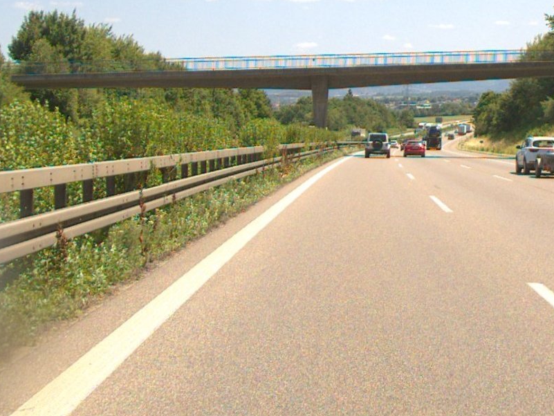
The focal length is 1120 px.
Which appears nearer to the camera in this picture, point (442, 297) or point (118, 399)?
point (118, 399)

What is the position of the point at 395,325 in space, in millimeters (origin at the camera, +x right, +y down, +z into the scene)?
(952, 895, 8946)

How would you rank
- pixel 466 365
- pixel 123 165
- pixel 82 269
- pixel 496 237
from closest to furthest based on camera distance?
pixel 466 365
pixel 82 269
pixel 123 165
pixel 496 237

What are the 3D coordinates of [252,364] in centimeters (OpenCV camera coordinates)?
(-16, 98, 749)

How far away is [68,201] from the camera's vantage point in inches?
518

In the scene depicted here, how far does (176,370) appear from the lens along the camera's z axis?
24.1 feet

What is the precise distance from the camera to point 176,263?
517 inches

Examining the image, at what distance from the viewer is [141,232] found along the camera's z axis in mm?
13867

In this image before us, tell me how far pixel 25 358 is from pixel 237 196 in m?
15.1

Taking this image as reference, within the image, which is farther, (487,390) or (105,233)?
(105,233)

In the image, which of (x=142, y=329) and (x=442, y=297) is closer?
(x=142, y=329)

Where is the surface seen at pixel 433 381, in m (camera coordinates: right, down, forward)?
(0.98, 1.03, 7.01)

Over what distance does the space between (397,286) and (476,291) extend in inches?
32.3

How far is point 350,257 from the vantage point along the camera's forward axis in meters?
13.9

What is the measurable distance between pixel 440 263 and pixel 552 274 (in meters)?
1.54

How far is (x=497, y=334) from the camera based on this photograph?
8580 mm

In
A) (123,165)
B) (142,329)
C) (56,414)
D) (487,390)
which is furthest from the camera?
(123,165)

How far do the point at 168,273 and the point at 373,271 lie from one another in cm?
224

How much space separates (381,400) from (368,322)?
2.64 m

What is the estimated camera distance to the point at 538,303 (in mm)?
10106

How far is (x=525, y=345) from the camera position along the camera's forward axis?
819 cm

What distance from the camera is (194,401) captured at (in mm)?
6465

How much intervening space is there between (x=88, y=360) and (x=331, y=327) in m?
2.14
